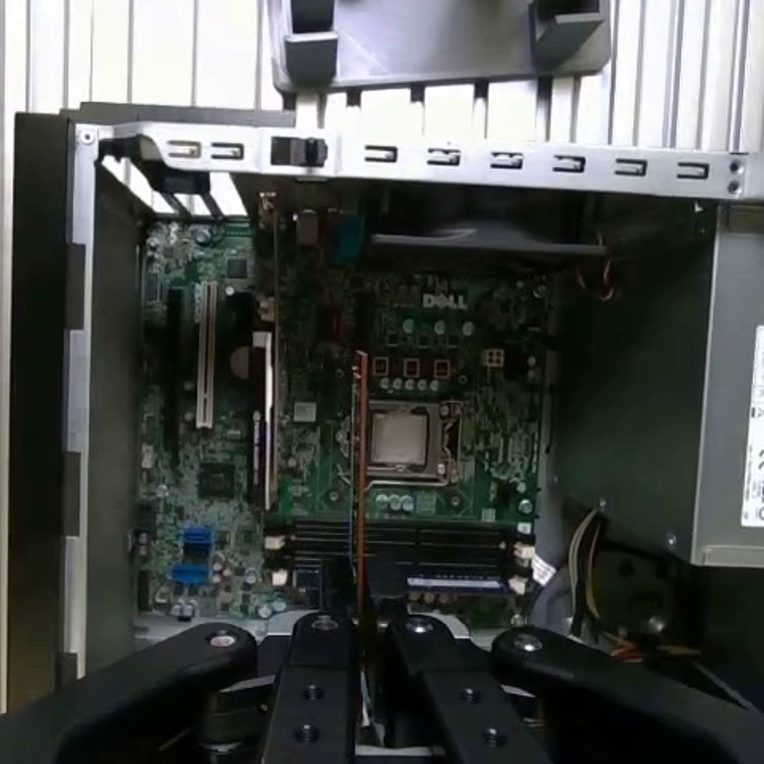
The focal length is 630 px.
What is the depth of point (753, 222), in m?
0.235
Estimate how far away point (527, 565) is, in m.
0.378
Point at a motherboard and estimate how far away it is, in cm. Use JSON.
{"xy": [261, 319], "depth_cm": 32.8}
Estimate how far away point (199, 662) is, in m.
0.106
